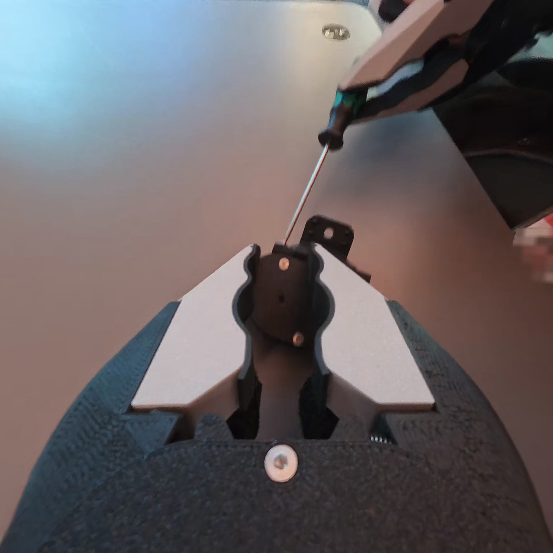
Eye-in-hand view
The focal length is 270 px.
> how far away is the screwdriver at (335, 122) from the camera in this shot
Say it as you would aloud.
eighteen centimetres
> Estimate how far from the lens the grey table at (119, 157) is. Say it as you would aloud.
twenty-two centimetres
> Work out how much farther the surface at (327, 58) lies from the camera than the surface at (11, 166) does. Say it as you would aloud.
ten centimetres
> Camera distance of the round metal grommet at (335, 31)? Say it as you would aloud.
thirty-three centimetres
